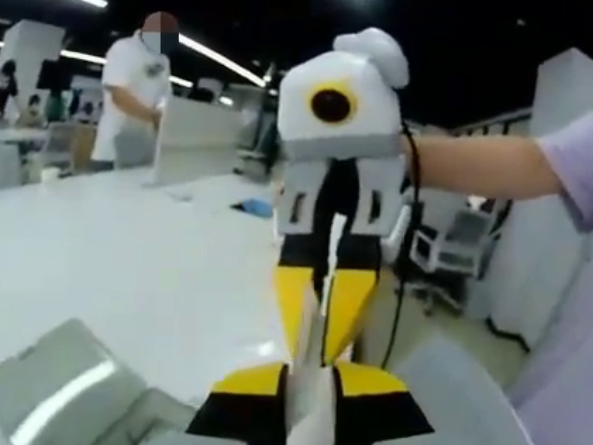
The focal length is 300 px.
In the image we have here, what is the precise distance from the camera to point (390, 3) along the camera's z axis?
8.932 feet

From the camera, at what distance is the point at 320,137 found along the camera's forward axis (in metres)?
0.179

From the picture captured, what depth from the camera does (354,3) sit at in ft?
9.703

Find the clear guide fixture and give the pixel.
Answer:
[66,400]

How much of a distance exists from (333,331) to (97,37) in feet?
19.803

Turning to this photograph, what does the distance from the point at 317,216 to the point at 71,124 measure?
3.212 m

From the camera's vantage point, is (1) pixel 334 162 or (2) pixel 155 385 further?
(2) pixel 155 385

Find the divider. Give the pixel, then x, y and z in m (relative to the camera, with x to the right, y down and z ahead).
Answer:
(461, 400), at (0.148, 0.159, 0.205)

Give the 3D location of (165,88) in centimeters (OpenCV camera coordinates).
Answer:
(-74.3, -76.7, 146.6)

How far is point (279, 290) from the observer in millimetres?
153

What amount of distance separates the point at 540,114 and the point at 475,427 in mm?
3242

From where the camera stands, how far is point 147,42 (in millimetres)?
1290

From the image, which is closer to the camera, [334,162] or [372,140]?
[372,140]

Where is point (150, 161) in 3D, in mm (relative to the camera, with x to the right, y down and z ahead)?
(-801, -340, 1483)

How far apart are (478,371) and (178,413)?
28.8cm

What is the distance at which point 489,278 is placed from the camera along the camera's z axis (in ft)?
7.721

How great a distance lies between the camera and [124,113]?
1.233 meters

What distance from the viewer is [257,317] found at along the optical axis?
0.488m

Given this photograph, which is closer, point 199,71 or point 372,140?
point 372,140
